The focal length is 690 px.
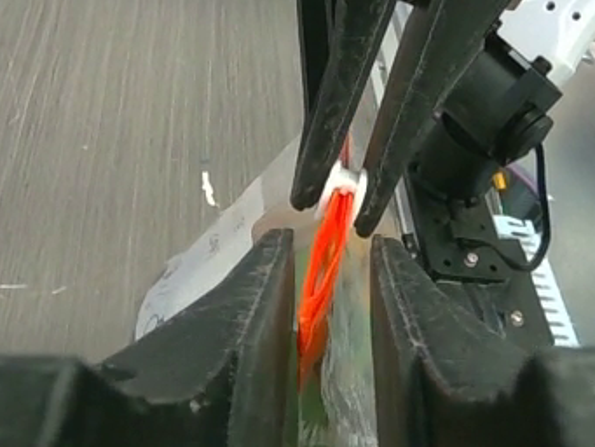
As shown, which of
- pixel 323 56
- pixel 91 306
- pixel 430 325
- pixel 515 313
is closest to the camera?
pixel 430 325

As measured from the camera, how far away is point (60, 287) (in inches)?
16.79

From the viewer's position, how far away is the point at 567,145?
0.672 metres

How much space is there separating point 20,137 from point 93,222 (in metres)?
0.088

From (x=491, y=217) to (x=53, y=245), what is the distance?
33.4 centimetres

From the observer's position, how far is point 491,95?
0.462 metres

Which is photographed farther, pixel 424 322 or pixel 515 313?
pixel 515 313

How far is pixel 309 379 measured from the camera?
0.516 feet

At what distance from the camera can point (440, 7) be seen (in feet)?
0.477

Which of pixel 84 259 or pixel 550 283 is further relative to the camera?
pixel 550 283

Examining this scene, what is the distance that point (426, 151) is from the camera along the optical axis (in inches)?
21.43

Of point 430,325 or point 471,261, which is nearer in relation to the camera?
point 430,325

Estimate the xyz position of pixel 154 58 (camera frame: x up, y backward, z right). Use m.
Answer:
(0.140, -0.577, -0.121)

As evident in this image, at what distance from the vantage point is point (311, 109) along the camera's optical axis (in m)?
0.177

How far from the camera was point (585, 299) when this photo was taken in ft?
1.791

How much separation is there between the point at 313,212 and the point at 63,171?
1.154 feet

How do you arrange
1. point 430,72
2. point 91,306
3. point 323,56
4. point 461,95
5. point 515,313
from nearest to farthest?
point 430,72 < point 323,56 < point 91,306 < point 461,95 < point 515,313

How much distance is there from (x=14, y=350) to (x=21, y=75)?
228 mm

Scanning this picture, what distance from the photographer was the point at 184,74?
1.888 ft

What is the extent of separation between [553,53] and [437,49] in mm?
331

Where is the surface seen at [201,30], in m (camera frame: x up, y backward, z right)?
(0.177, -0.620, -0.087)

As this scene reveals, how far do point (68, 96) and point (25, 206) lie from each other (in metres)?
0.110

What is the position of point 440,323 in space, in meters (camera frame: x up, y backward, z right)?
(-0.014, -0.093, 0.020)
